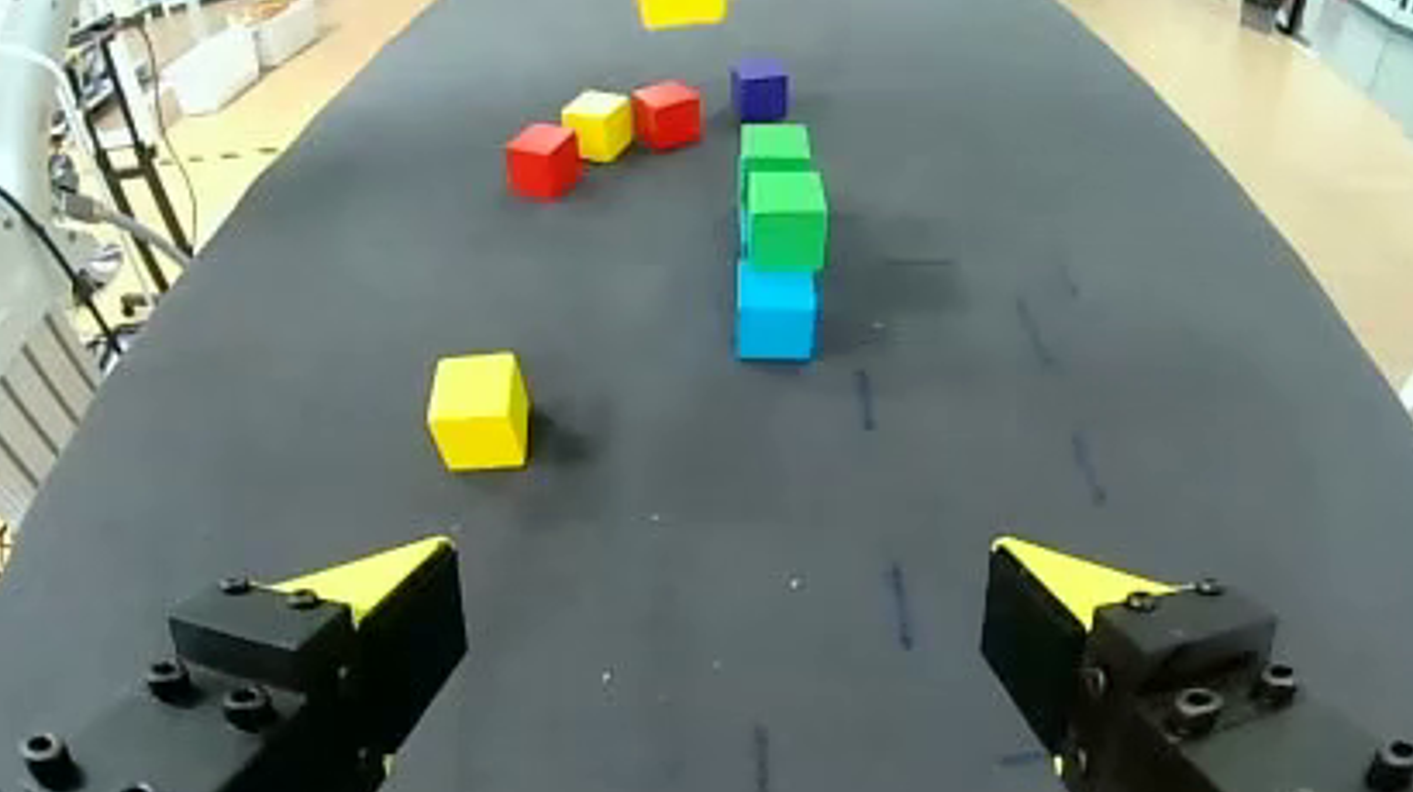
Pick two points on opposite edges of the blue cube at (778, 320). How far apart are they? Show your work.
Actual size ≈ 3.5 cm
Endpoints: (778, 273), (778, 359)
Apparent size = 359 − 273 = 86 px
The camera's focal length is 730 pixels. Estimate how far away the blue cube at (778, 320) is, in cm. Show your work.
Distance from the camera = focal length × actual size / apparent size = 730 × 3.5 / 86 = 29.7 cm
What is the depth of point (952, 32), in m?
0.600
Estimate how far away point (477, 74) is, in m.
0.530
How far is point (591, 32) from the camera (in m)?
0.592
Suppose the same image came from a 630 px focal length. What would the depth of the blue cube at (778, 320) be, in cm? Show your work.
Distance from the camera = focal length × actual size / apparent size = 630 × 3.5 / 86 = 25.6 cm
